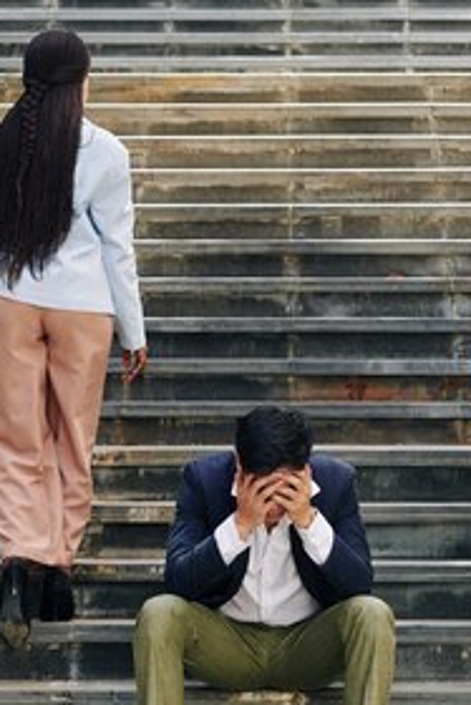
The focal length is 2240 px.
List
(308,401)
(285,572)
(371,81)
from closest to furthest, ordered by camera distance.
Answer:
(285,572)
(308,401)
(371,81)

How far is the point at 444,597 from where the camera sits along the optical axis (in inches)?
236

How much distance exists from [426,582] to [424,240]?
2.42m

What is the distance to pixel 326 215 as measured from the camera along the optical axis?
8342 millimetres

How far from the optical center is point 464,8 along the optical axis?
1078 cm

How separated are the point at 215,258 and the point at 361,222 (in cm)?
62

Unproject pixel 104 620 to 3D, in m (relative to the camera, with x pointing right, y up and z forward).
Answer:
(-0.34, -0.71, 5.93)

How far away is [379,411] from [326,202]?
1829 mm

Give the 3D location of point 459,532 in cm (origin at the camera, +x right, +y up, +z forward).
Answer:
(63, -50, 626)

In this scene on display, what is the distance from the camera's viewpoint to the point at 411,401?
24.0 ft

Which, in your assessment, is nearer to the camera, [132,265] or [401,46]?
[132,265]

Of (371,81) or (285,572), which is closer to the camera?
(285,572)

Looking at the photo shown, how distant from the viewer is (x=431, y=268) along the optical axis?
26.4 ft

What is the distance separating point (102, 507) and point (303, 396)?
122cm

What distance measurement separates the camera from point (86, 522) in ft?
19.4

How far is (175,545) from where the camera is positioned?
5353 mm

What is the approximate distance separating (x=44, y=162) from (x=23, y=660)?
1278mm

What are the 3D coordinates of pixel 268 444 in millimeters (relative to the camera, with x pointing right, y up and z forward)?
(76, -212, 5172)

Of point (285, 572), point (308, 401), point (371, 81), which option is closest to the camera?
point (285, 572)

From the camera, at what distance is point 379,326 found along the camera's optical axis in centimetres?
757

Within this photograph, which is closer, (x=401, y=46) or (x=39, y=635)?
(x=39, y=635)

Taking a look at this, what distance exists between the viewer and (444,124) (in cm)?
927

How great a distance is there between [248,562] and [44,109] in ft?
4.42
